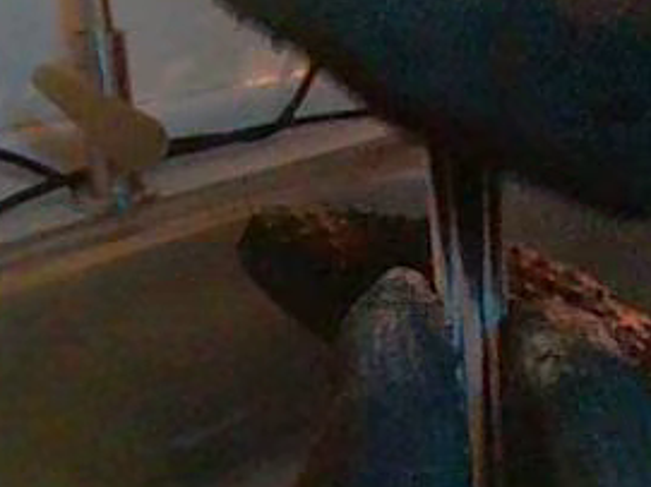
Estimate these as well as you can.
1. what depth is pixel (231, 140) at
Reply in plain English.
The estimated depth of pixel (231, 140) from the camera is 23.9in.
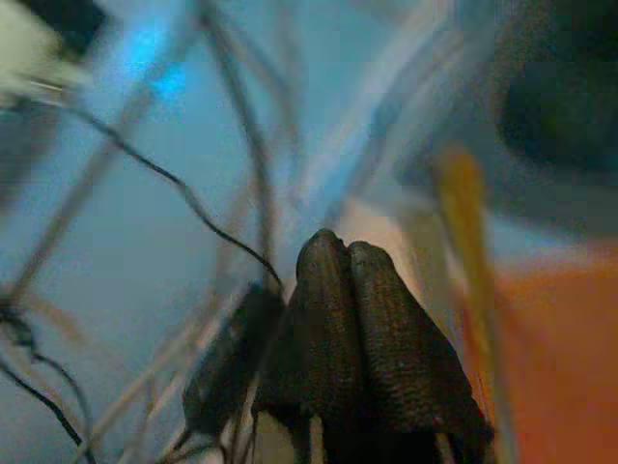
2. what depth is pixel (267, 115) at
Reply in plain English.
The estimated depth of pixel (267, 115) from the camera is 14.3in.
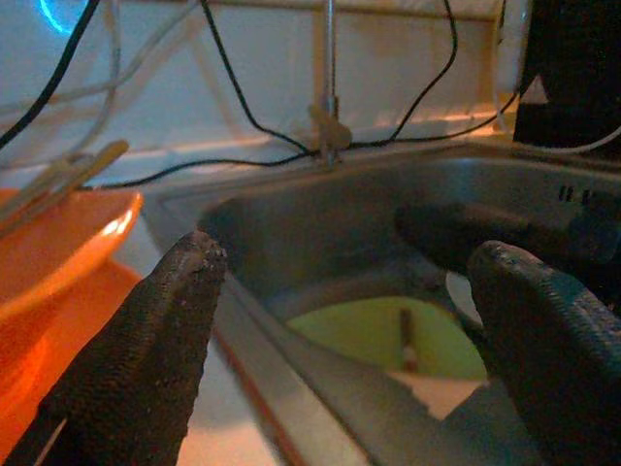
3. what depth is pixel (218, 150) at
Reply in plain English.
The estimated depth of pixel (218, 150) from the camera is 20.0in.
